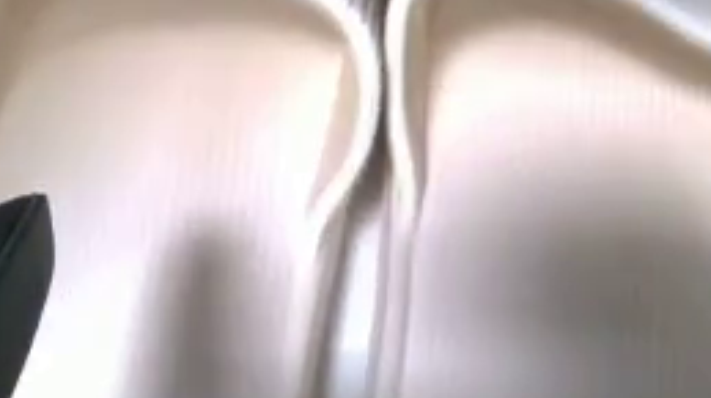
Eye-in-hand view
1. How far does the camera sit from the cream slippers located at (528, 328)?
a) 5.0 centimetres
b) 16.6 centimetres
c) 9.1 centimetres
b)
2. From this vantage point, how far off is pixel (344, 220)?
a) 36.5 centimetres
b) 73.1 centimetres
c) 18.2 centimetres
c)
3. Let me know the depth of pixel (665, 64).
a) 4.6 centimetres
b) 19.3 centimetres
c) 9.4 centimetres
b)
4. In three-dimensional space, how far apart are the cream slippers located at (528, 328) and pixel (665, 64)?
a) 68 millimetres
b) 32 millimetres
a)
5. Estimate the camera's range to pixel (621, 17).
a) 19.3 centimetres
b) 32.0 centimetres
a)
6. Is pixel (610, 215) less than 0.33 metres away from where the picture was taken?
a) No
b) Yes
b)
